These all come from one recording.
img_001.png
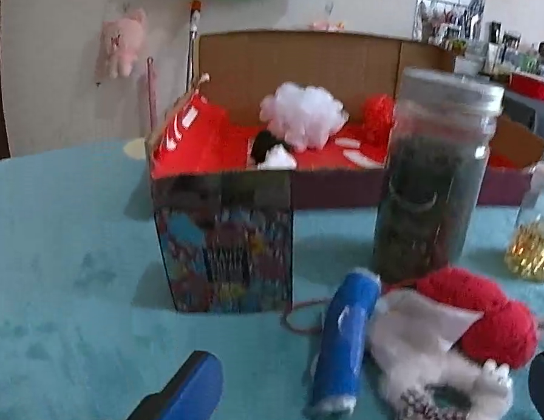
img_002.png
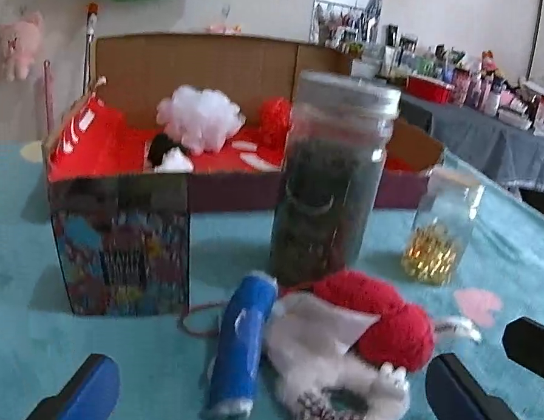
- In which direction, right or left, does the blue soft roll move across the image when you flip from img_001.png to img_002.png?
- Left.
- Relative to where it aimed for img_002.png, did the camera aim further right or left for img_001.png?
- Left.
